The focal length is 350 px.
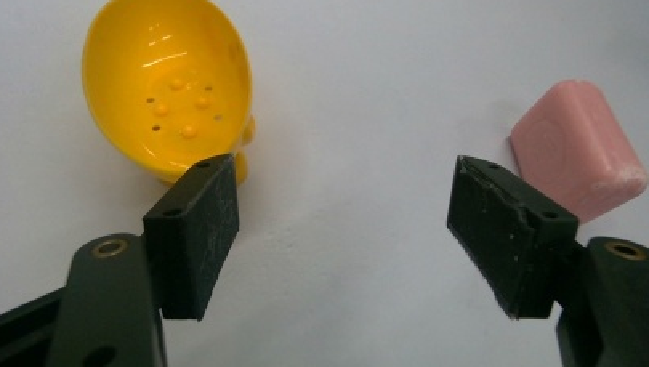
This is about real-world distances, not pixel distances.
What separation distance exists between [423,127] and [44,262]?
228mm

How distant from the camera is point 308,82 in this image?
9.78 inches

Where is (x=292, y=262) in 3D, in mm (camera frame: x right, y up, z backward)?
(-16, -40, -176)

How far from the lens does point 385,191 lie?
0.208m

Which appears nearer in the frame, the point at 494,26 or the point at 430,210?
the point at 430,210

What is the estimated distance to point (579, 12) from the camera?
0.363m

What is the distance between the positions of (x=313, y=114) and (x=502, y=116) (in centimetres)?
14.3

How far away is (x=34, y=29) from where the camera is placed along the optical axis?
23.6 centimetres

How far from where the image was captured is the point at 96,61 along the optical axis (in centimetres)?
16.1

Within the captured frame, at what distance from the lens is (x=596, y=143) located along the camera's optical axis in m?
0.179

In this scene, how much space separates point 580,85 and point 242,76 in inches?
7.59

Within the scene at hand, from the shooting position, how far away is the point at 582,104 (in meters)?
0.194

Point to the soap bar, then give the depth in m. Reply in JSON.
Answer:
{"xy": [580, 153], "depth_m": 0.181}

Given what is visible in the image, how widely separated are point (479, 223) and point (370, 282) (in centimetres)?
9.4

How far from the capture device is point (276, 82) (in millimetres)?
243

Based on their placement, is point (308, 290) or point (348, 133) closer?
point (308, 290)

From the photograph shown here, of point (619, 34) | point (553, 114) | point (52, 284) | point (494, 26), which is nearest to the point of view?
point (52, 284)

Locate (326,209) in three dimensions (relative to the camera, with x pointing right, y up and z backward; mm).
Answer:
(1, -14, -195)
